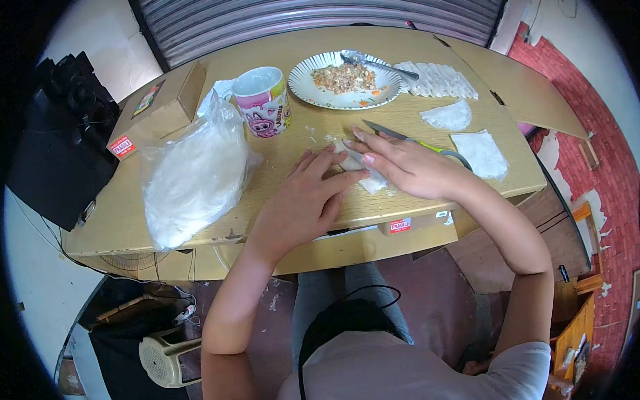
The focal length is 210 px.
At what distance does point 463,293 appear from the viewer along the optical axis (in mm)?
1066

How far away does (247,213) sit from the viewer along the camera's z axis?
290mm

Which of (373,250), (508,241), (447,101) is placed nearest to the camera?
(508,241)

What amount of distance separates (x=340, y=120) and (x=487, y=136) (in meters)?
0.30

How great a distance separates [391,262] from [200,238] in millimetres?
1214

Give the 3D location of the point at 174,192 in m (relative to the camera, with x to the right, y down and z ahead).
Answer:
(-0.234, -0.013, 0.283)

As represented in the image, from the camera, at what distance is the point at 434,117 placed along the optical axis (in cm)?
33.9

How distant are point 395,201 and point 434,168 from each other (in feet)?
0.25

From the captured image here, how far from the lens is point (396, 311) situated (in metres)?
0.54

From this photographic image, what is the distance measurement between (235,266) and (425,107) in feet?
1.41

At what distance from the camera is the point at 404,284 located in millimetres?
1180

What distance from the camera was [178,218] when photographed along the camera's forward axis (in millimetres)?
267

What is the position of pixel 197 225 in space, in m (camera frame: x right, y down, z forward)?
(-0.178, 0.035, 0.269)

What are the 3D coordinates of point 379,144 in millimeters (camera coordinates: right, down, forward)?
(76, -71, 260)

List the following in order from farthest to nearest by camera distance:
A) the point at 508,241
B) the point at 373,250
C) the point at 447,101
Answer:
the point at 373,250 > the point at 447,101 > the point at 508,241

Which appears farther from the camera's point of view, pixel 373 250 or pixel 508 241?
pixel 373 250

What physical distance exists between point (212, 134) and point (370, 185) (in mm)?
286

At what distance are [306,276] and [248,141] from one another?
540mm

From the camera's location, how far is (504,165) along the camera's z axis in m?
0.29

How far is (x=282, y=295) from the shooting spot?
1.19m

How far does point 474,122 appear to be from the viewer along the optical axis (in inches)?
13.25
